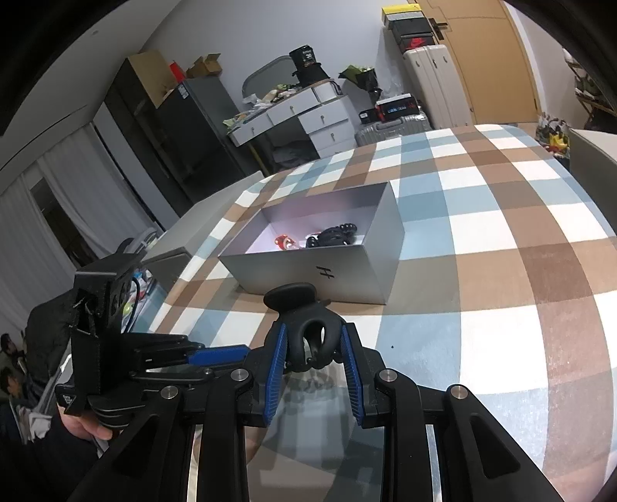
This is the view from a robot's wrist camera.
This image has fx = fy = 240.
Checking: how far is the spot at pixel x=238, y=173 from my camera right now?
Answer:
Roughly 1913 millimeters from the viewpoint.
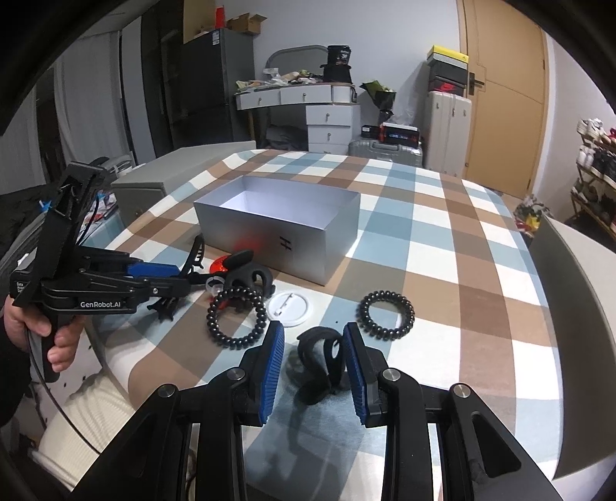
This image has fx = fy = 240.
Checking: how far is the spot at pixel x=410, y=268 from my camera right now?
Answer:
Roughly 252 millimeters from the viewpoint.
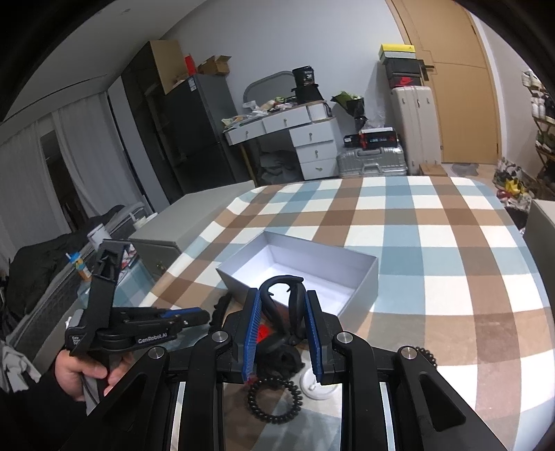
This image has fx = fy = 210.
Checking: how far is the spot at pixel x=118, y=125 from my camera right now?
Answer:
Roughly 2108 millimeters from the viewpoint.
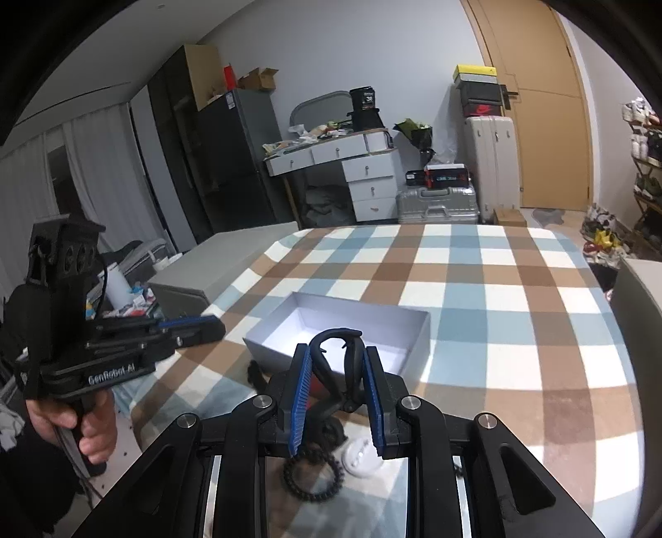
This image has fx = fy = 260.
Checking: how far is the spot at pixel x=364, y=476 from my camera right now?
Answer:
Roughly 171 millimeters from the viewpoint.
